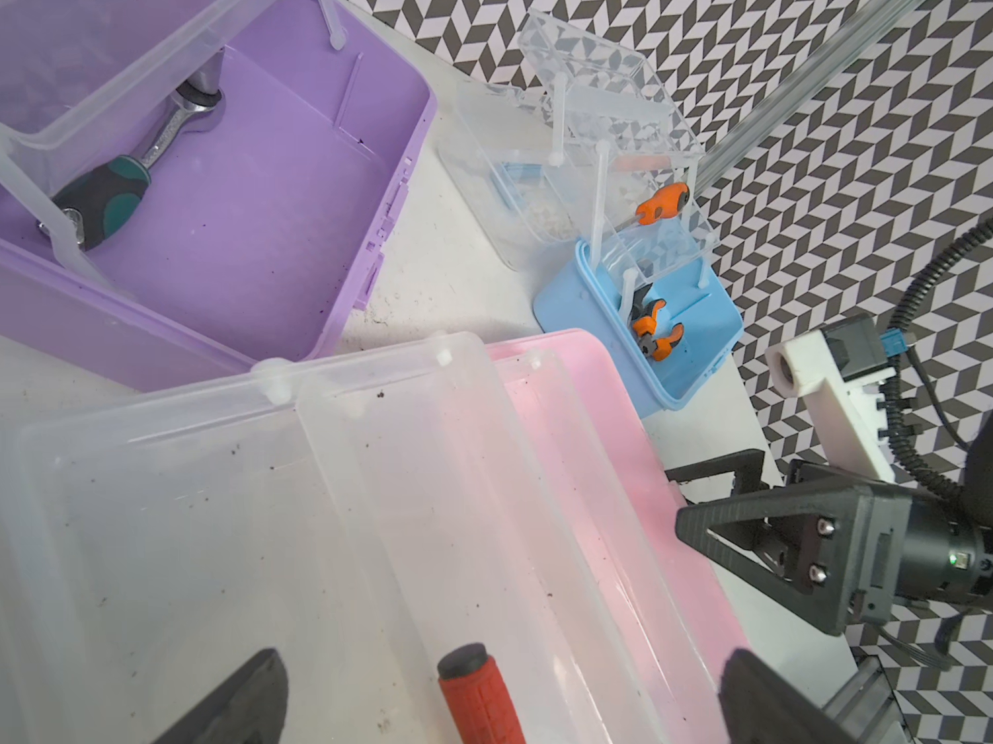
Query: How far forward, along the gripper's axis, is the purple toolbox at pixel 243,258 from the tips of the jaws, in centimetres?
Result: About 22.0cm along the axis.
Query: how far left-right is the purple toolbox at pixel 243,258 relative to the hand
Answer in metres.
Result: I'd say 0.140m left.
